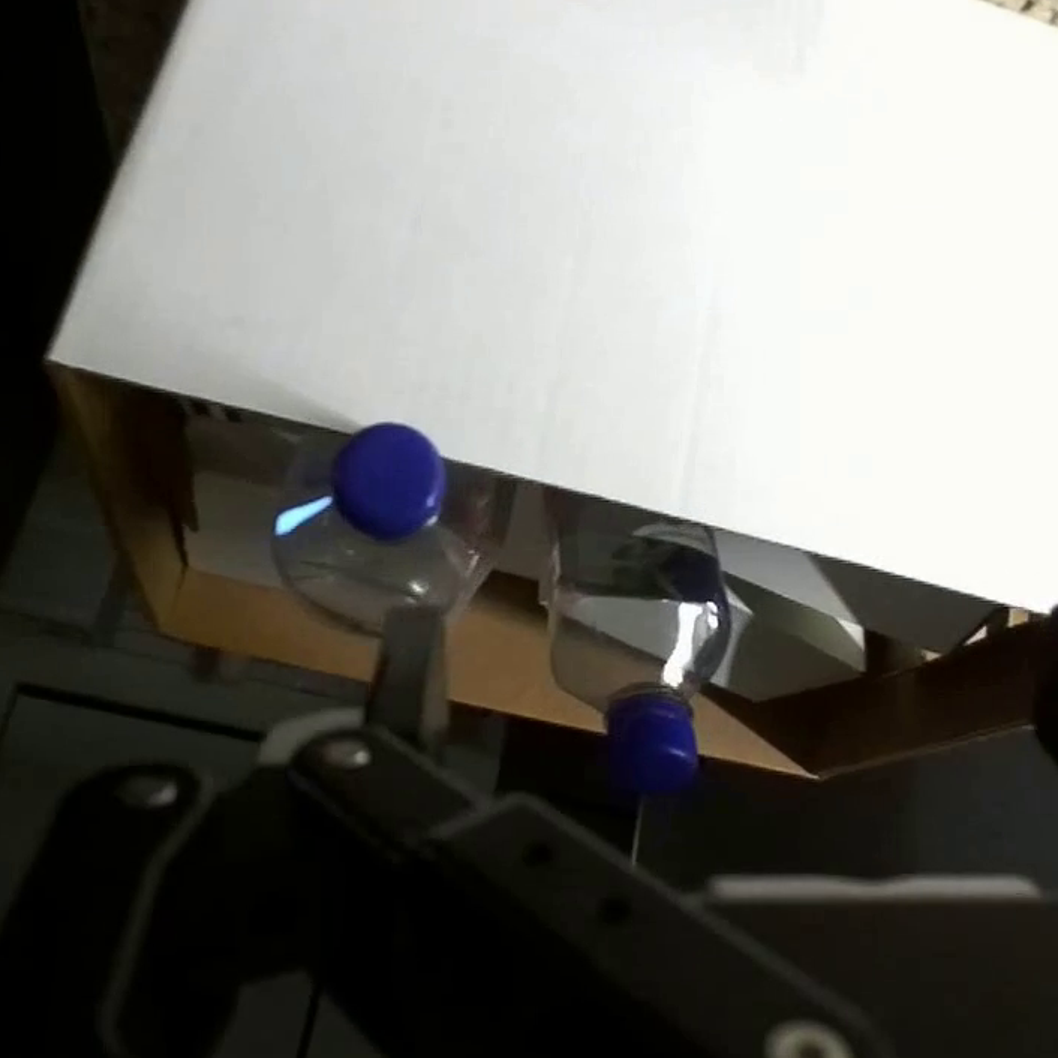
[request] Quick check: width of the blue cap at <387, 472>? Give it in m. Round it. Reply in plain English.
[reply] The real-world width of the blue cap at <387, 472> is close to 0.03 m.
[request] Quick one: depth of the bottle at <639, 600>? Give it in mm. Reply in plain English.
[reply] Measured from the camera, the bottle at <639, 600> is 398 mm away.
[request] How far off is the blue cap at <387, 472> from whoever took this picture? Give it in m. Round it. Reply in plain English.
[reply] The blue cap at <387, 472> has a depth from the camera of 0.28 m.
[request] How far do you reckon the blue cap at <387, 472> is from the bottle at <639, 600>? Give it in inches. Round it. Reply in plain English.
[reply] From the blue cap at <387, 472> to the bottle at <639, 600> it is 6 in.
